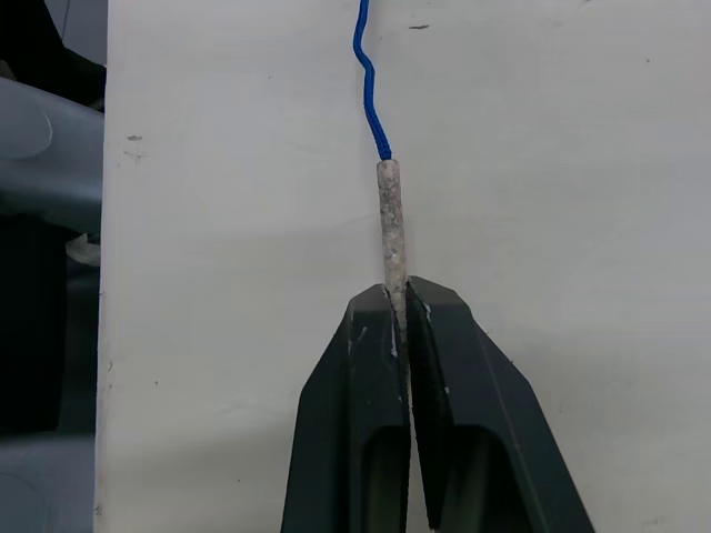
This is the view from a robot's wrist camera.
How far does the camera sit from pixel x=271, y=156?
[a] 0.23 meters
[b] 0.13 meters
b
Is pixel x=343, y=330 more in the foreground than pixel x=489, y=42?
[a] No
[b] Yes
b
At what distance from the camera does pixel x=413, y=260 appear?
[a] 0.11 meters
[b] 0.07 meters
a
Estimate the camera's range to pixel x=117, y=366.
[a] 0.08 meters
[b] 0.11 meters
b
Camera-to-pixel x=301, y=144 range?
[a] 0.27 meters
[b] 0.13 meters
b
Say the depth of pixel x=122, y=187.
[a] 0.25 meters
[b] 0.13 meters
[c] 0.48 meters
[d] 0.95 meters
b
